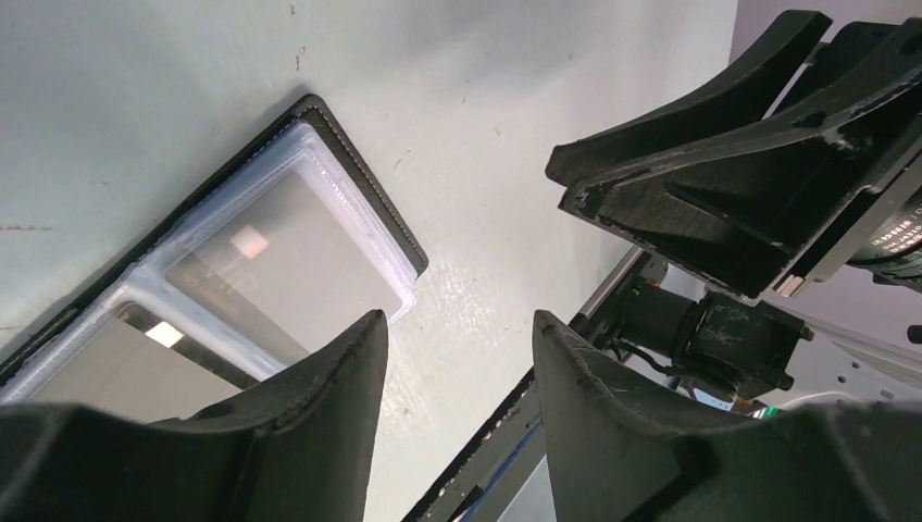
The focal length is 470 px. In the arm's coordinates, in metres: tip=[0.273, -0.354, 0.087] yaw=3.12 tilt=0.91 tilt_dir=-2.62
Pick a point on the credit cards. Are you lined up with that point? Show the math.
Credit cards: at (283, 250)
Spot straight below the gripper: (324, 251)
Gap right in the image ≈ -0.017 m
Gap up in the image ≈ 0.007 m
Image right, in the arm's axes = (cos(yaw), sin(yaw)) = (cos(3.12), sin(3.12)) = (-1.000, 0.022)
Image up, in the arm's axes = (-sin(yaw), cos(yaw)) = (-0.022, -1.000)
Move = gap right × image right + gap up × image up = -0.017 × (-1.000, 0.022) + 0.007 × (-0.022, -1.000) = (0.017, -0.007) m
Goal = tip + move = (0.273, -0.354) + (0.017, -0.007) = (0.290, -0.361) m
Length of the move = √(0.017² + (-0.007)²) = 0.018 m
Lined up (within 0.02 m)? 0.018 < 0.02, so yes
